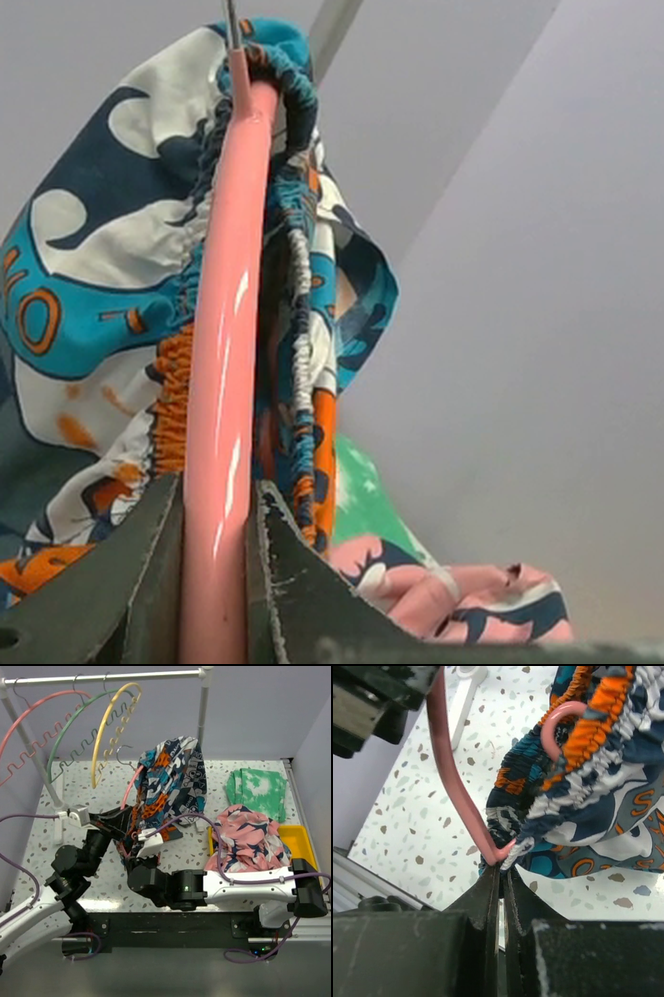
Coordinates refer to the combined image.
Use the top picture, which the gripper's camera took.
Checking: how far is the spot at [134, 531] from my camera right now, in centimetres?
10.9 centimetres.
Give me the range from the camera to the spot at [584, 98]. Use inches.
35.0 inches.
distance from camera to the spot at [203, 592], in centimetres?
10.9 centimetres.
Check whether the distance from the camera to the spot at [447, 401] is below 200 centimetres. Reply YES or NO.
YES.
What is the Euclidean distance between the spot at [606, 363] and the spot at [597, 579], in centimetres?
23.0 centimetres.
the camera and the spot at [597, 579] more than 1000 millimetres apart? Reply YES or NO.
NO.
